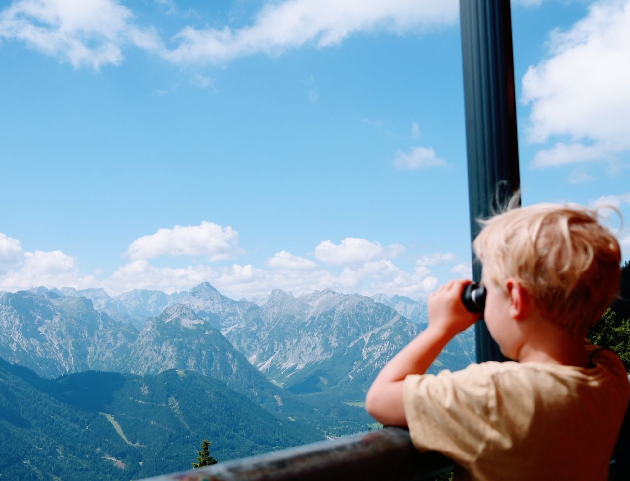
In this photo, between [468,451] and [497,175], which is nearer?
[468,451]

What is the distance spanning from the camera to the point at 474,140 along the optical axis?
4.21 feet

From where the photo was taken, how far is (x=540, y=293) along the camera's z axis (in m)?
0.85

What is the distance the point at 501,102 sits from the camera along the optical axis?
51.1 inches

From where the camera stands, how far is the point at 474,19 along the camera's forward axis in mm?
1348

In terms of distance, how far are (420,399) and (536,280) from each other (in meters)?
0.24

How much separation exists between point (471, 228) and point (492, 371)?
50cm

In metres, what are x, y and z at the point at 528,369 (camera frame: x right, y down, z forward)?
(0.31, 0.18, 0.83)

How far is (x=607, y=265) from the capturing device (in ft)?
2.86

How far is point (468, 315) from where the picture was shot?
38.0 inches

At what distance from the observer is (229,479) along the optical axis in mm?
617

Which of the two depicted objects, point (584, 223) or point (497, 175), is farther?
point (497, 175)

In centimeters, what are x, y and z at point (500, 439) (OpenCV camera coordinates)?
(26, 27, 79)

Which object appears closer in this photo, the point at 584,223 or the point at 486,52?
the point at 584,223

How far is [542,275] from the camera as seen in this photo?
33.2 inches

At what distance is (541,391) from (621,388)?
238 mm

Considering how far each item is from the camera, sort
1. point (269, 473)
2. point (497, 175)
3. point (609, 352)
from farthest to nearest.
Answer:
point (497, 175) → point (609, 352) → point (269, 473)

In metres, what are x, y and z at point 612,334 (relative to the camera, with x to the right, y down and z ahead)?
(12.33, 3.91, 23.98)

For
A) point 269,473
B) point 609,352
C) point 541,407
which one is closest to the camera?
point 269,473

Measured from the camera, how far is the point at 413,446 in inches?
32.4

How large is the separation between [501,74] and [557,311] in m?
0.66

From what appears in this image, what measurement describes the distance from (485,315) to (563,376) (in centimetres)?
14

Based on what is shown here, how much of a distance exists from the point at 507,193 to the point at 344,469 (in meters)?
0.78
